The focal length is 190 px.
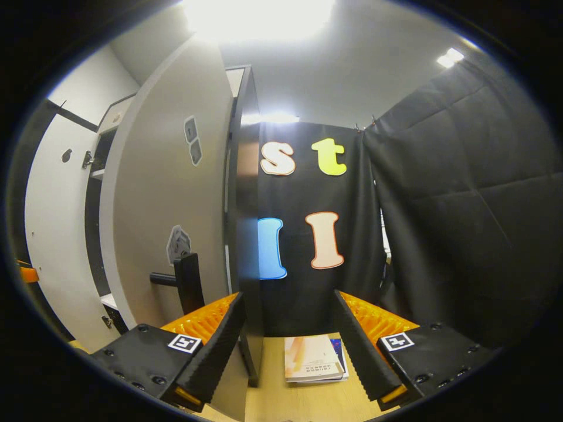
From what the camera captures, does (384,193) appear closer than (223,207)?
No

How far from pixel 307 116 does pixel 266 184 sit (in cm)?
85.3

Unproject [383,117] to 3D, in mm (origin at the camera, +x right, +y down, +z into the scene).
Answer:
(595, -636, 854)

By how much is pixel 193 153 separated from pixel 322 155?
93.7 centimetres

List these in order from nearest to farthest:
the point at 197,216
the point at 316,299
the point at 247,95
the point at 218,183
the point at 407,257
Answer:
the point at 197,216 → the point at 218,183 → the point at 247,95 → the point at 407,257 → the point at 316,299

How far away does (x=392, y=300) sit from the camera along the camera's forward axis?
0.72 metres

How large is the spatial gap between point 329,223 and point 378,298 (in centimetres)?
56.8

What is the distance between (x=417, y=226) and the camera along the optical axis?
0.63 m

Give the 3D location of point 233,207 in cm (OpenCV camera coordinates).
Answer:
(-8.2, -0.6, 31.0)

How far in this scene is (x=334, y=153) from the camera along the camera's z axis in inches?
40.71

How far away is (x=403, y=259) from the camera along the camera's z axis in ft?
2.27

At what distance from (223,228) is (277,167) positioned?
0.67 m

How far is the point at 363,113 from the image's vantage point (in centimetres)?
115.3

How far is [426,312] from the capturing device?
45.9 centimetres

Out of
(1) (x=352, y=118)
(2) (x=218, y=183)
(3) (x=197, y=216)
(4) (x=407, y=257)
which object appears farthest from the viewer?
(1) (x=352, y=118)

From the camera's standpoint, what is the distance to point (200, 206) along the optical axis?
21.7 cm

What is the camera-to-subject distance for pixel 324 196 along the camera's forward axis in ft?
3.09

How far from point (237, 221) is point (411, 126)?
88.0 centimetres

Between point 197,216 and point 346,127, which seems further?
point 346,127

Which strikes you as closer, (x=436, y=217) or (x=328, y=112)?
(x=436, y=217)

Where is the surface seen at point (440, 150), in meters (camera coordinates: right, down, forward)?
(0.598, -0.269, 0.478)

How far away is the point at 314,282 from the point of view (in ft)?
2.66

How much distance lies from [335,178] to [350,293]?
71.2cm
